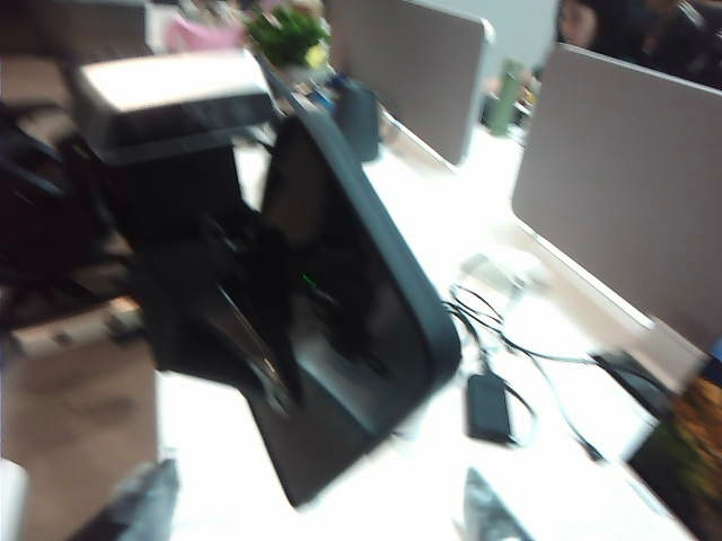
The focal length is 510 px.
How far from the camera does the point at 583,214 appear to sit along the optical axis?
2.884 feet

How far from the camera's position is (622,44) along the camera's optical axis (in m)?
1.768

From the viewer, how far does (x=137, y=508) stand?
0.268 ft

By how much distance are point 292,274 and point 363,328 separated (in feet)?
0.145

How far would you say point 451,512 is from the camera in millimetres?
493

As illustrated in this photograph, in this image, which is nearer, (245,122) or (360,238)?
(360,238)

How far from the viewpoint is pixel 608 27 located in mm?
1755

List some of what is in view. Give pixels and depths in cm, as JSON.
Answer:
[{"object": "phone", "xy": [361, 306], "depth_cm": 12.5}]

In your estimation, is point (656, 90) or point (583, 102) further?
point (583, 102)

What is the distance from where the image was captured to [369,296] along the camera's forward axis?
0.120 meters

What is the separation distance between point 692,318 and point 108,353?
5.419 ft

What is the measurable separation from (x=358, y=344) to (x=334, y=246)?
0.085 feet

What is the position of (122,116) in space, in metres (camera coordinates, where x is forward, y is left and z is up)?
(0.179, 0.085, 0.053)

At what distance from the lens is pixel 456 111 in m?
1.243

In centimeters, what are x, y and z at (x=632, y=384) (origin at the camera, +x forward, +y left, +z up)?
(67.4, -34.6, -15.2)

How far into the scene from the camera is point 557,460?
0.558 m

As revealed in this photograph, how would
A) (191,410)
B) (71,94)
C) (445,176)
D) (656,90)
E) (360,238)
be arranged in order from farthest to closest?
(445,176)
(656,90)
(191,410)
(71,94)
(360,238)

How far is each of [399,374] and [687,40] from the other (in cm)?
352.1
